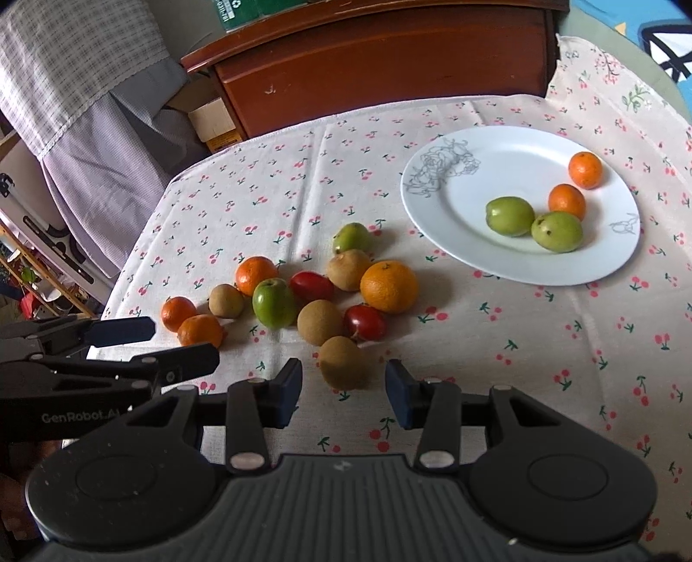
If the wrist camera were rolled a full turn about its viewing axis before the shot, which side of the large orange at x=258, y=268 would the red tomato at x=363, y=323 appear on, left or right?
right
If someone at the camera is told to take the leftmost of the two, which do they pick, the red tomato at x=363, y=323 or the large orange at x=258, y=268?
the large orange
